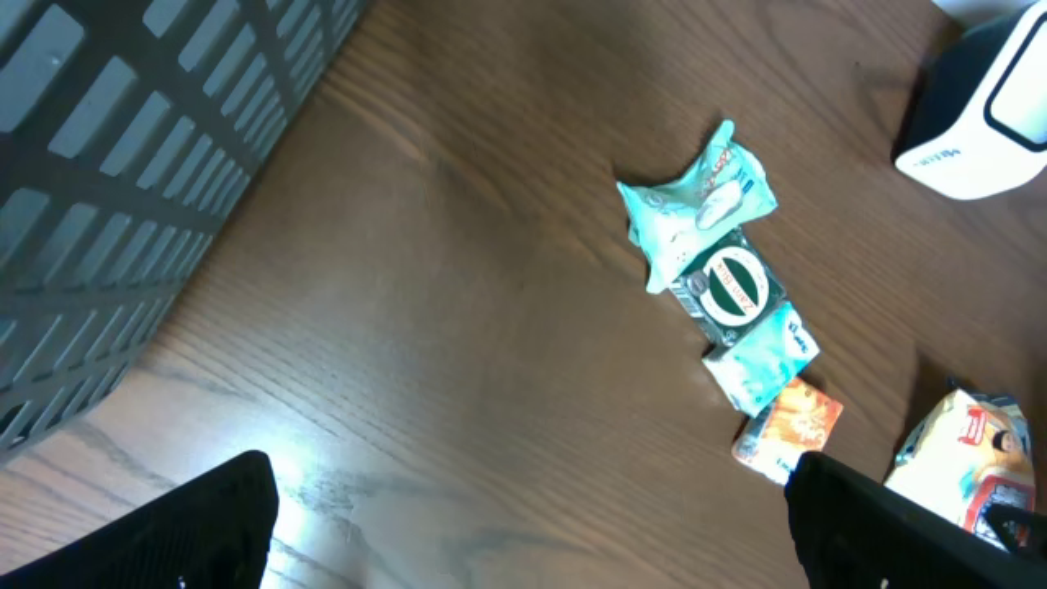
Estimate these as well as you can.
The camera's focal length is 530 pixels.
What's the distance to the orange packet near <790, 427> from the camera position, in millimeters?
About 382 millimeters
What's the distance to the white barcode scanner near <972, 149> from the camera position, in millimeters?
About 390 millimeters
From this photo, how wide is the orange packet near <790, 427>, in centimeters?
About 5.0 centimeters
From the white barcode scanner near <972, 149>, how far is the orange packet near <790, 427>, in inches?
About 9.7 inches
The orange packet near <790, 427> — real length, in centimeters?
About 7.2 centimeters
